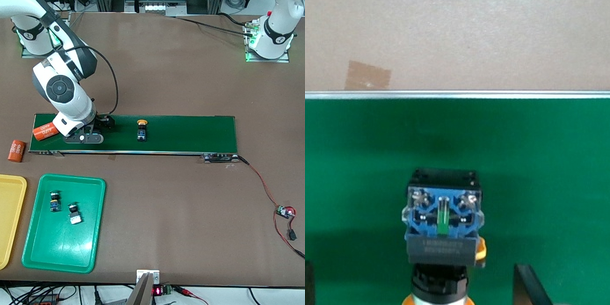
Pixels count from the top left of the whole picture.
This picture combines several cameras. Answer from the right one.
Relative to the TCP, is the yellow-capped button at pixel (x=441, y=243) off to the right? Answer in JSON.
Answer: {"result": true}
